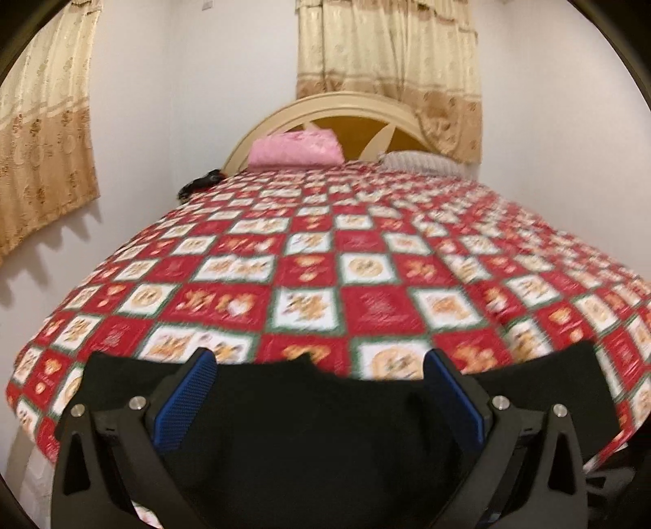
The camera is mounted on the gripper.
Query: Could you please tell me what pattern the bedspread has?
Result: It has a patchwork-like pattern of red and white squares with small printed motifs.
Query: What's the depth of the striped pillow located at (423, 161) in this frame (cm)? A rough figure will do. Format: JSON
Result: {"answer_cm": 139}
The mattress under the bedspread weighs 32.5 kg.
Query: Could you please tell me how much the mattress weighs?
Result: 32.5 kg
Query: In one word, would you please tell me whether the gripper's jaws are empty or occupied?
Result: Occupied
Query: Let me know whether the cream headboard located at (350, 102) is farther from the camera than 70cm. Format: JSON
Result: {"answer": true}
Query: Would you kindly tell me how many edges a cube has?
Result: A cube has twelve edges.
Query: The pink pillow located at (295, 149) from the red-and-white patchwork bedspread located at (326, 265), distance (cm)? A rough figure will do. Format: JSON
Result: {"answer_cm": 118}
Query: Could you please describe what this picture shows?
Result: It shows a bedroom with a large, neatly covered bed against white walls, with curtains hanging nearby and a dark gripper holding black fabric in the foreground.
